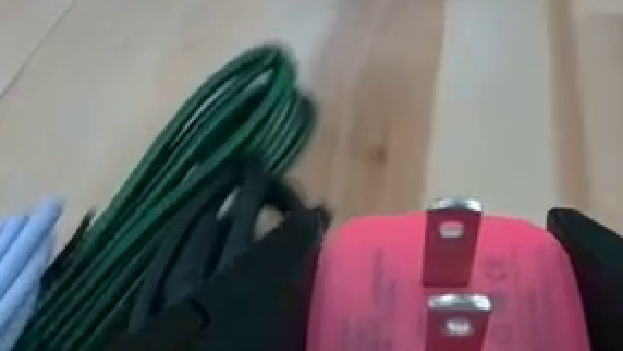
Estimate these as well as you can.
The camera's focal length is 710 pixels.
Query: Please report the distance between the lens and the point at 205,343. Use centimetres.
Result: 6.8
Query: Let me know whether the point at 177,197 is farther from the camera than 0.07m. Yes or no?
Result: yes
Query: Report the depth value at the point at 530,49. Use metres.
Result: 0.224
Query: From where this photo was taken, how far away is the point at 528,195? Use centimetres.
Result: 18.1
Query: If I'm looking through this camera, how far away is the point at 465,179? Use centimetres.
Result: 18.6
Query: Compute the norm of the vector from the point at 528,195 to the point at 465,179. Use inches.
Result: 0.7
